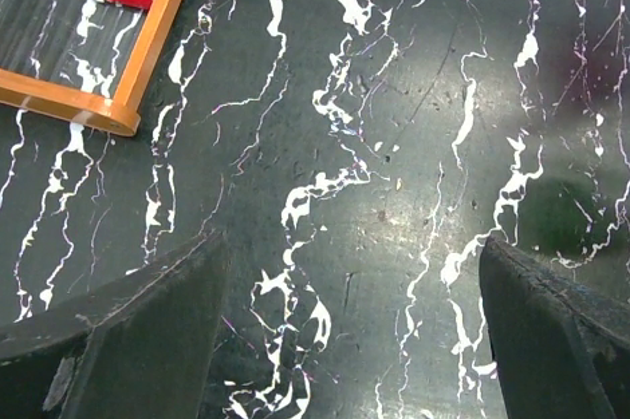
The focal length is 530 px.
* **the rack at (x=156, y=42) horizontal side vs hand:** left
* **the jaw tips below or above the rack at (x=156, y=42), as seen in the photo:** below
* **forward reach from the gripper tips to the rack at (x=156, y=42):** 0.198m
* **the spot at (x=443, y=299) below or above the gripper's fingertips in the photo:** below
